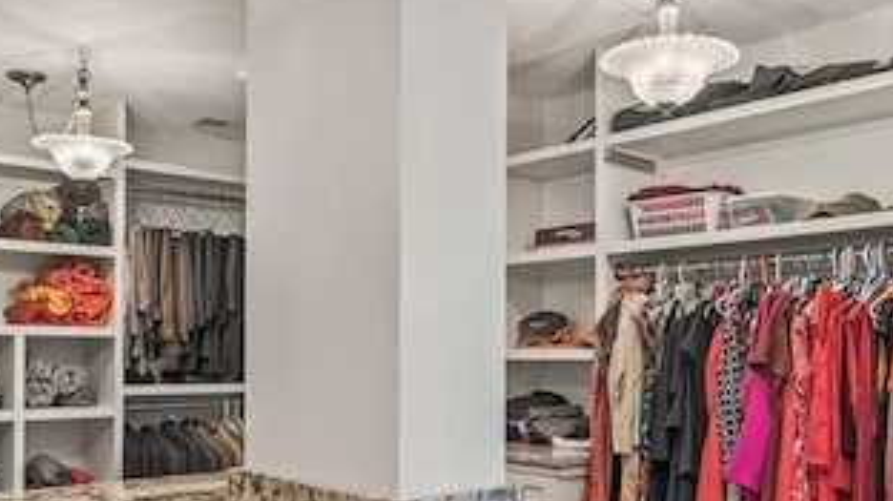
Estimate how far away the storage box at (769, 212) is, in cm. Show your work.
Edge pixels: (723, 213), (816, 203)
Real span ≈ 29.3 cm
Span in pixels = √((816 - 723)² + (213 - 203)²) = 94 px
Focal length ≈ 950 px
Distance from the camera = focal length × real span / span in pixels = 950 × 29.3 / 94 = 296.1 cm
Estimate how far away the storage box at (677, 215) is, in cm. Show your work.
Edge pixels: (628, 220), (722, 210)
Real span ≈ 31.7 cm
Span in pixels = √((722 - 628)² + (220 - 210)²) = 95 px
Distance from the camera = focal length × real span / span in pixels = 950 × 31.7 / 95 = 317.0 cm
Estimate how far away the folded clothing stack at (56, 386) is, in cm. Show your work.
Edge pixels: (24, 386), (95, 387)
Real span ≈ 31.1 cm
Span in pixels = √((95 - 24)² + (387 - 386)²) = 71 px
Distance from the camera = focal length × real span / span in pixels = 950 × 31.1 / 71 = 416.1 cm
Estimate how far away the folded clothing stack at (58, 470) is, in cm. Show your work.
Edge pixels: (23, 472), (90, 472)
Real span ≈ 28.6 cm
Span in pixels = 90 - 23 = 67 px
Distance from the camera = focal length × real span / span in pixels = 950 × 28.6 / 67 = 405.5 cm
